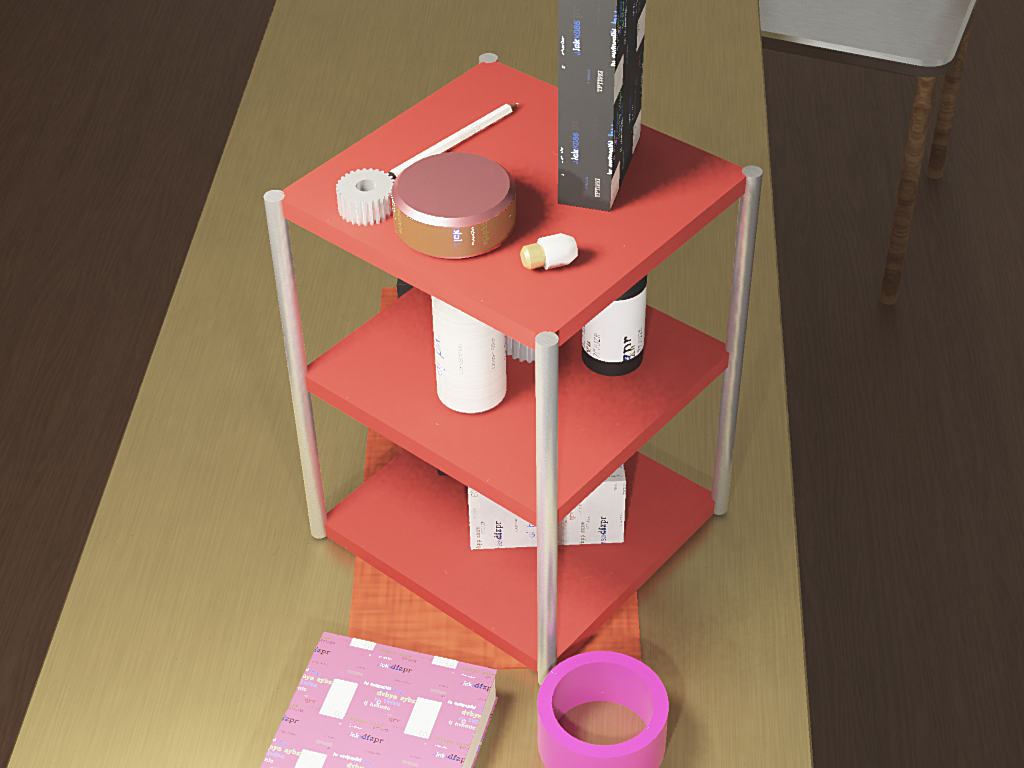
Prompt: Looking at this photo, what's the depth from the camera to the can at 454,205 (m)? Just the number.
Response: 1.12

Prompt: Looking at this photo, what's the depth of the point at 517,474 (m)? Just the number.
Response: 1.22

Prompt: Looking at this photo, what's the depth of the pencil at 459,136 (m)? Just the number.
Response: 1.23

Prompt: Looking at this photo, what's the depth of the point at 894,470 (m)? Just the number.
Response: 2.46

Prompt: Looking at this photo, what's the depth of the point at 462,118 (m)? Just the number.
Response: 1.26

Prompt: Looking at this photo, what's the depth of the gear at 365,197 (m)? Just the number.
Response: 1.15

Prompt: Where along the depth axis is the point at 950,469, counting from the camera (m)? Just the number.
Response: 2.46

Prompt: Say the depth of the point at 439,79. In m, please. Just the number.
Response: 1.96

